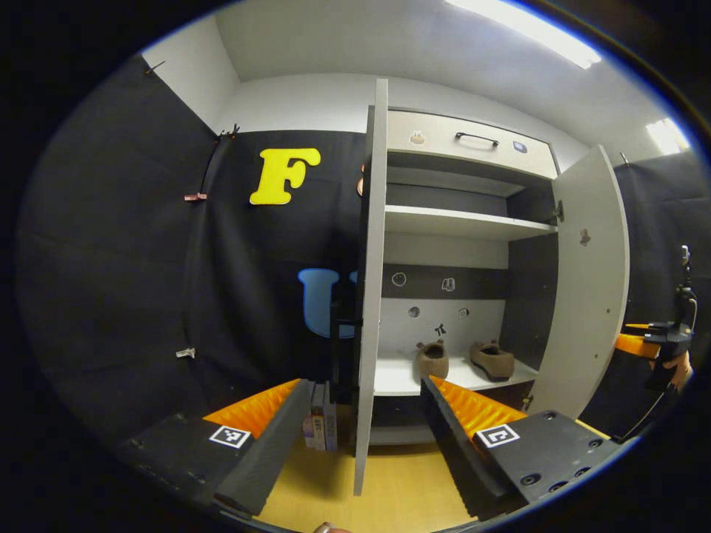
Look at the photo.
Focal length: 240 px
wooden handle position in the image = No wooden handle in this image.
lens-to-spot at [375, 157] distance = 22 centimeters.
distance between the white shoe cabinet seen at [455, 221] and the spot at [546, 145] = 47 centimeters.
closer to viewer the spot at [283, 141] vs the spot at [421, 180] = The spot at [421, 180].
